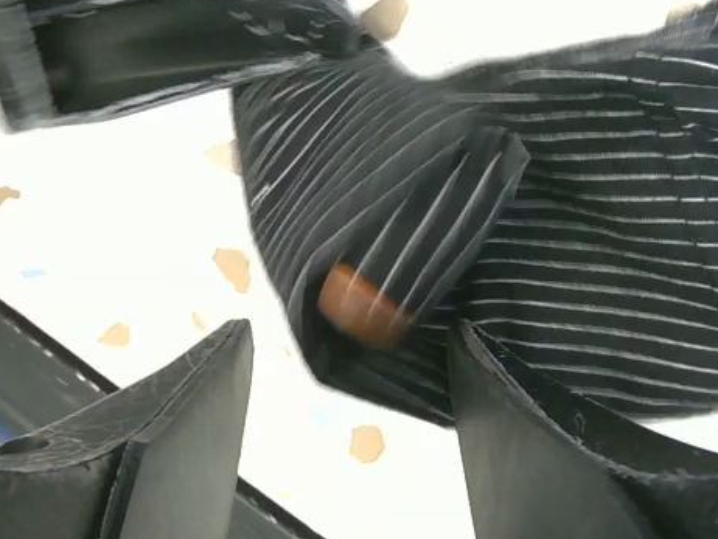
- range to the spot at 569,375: 15.5 centimetres
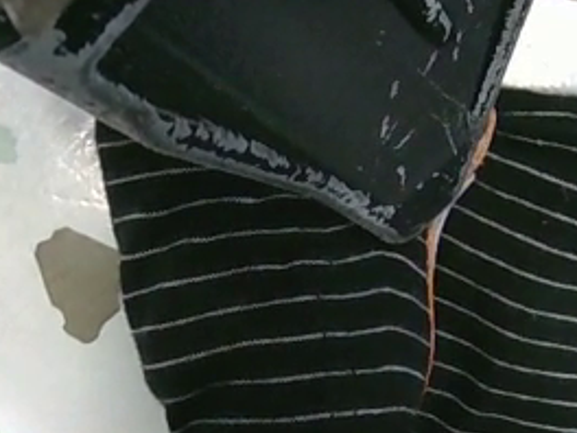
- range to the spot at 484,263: 14.5 centimetres
